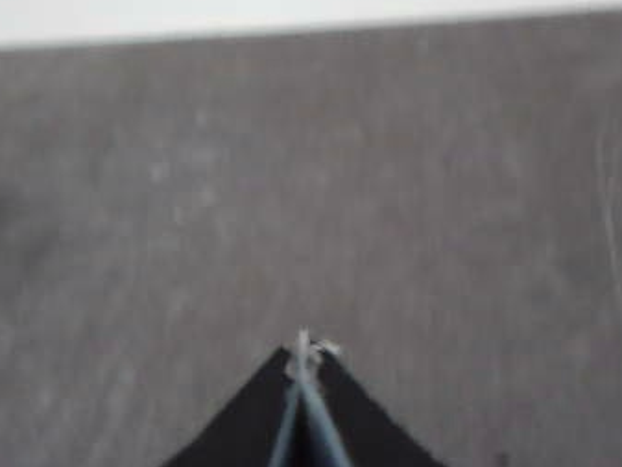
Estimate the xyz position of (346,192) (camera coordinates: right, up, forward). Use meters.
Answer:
(0.021, 0.024, 0.494)

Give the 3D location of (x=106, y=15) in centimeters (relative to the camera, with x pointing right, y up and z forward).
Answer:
(-18.7, 20.0, 75.6)

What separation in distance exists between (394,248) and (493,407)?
0.12m

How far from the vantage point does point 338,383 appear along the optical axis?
0.12 m

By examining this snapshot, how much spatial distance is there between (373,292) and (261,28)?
0.42 m

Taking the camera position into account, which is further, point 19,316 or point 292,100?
point 292,100

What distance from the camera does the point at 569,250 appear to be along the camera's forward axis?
427 millimetres

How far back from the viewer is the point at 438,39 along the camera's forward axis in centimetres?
70.1

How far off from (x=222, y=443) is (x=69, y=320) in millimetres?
332

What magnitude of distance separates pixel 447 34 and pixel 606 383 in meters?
0.43

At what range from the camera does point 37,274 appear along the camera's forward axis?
44.5cm

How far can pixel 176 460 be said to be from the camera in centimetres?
9.2

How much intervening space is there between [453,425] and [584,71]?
1.236 ft

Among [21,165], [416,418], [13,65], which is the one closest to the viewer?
[416,418]

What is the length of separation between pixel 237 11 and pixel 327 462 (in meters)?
0.69

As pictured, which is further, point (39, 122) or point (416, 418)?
point (39, 122)

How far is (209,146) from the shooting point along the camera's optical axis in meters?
0.56

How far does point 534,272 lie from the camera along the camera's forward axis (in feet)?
1.36

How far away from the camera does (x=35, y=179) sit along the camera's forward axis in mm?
538

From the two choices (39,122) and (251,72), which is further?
(251,72)

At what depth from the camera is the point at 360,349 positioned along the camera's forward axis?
14.76 inches

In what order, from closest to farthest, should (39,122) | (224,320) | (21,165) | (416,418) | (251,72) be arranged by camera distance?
(416,418), (224,320), (21,165), (39,122), (251,72)

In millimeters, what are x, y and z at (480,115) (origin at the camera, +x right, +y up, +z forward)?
(117, 81, 569)
